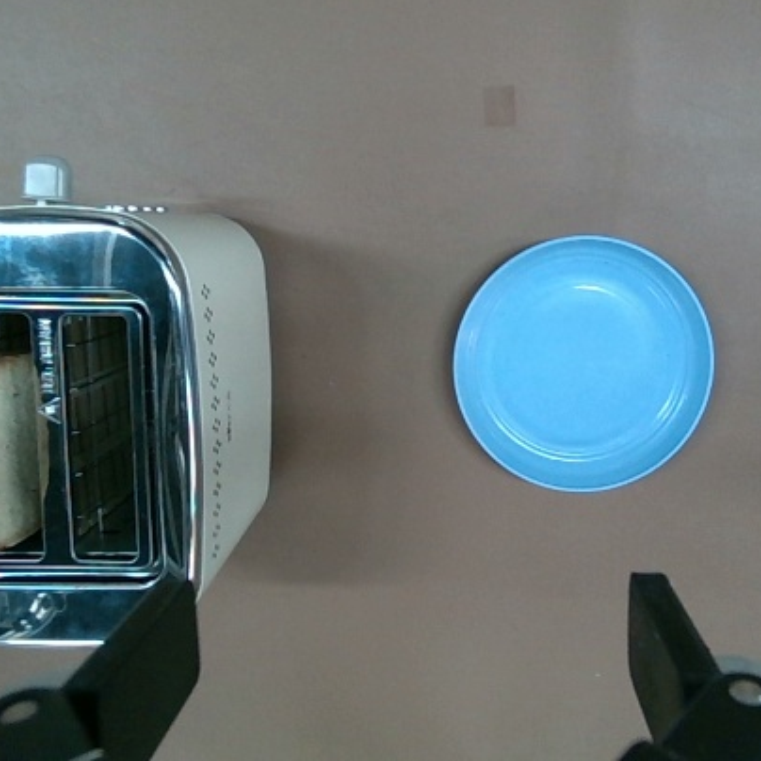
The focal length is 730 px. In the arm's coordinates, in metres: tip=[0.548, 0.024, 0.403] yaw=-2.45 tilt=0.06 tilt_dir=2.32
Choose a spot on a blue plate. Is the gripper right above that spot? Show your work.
Blue plate: pixel (584, 341)
Spot straight below the gripper: (449, 320)
Gap right in the picture ≈ 0.105 m
Gap up in the picture ≈ -0.018 m
Picture right, in the arm's axes = (cos(yaw), sin(yaw)) = (cos(-2.45), sin(-2.45)) = (-0.770, -0.638)
Picture up, in the arm's axes = (-sin(yaw), cos(yaw)) = (0.638, -0.770)
Move = gap right · picture right + gap up · picture up = 0.105 · (-0.770, -0.638) + (-0.018) · (0.638, -0.770) = (-0.092, -0.053) m
Target = tip + move = (0.548, 0.024) + (-0.092, -0.053) = (0.456, -0.029) m
Length of the move = √((-0.092)² + (-0.053)²) = 0.106 m
Lined up (within 0.02 m)? 0.106 ≥ 0.02, so no
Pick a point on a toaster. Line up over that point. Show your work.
Toaster: pixel (138, 307)
Spot straight below the gripper: (449, 320)
Gap right in the picture ≈ -0.160 m
Gap up in the picture ≈ 0.038 m
Picture right, in the arm's axes = (cos(yaw), sin(yaw)) = (cos(-2.45), sin(-2.45)) = (-0.770, -0.638)
Picture up, in the arm's axes = (-sin(yaw), cos(yaw)) = (0.638, -0.770)
Move = gap right · picture right + gap up · picture up = -0.160 · (-0.770, -0.638) + 0.038 · (0.638, -0.770) = (0.147, 0.073) m
Target = tip + move = (0.548, 0.024) + (0.147, 0.073) = (0.695, 0.097) m
Length of the move = √(0.147² + 0.073²) = 0.164 m
Lined up already (within 0.02 m)? 0.164 ≥ 0.02, so no
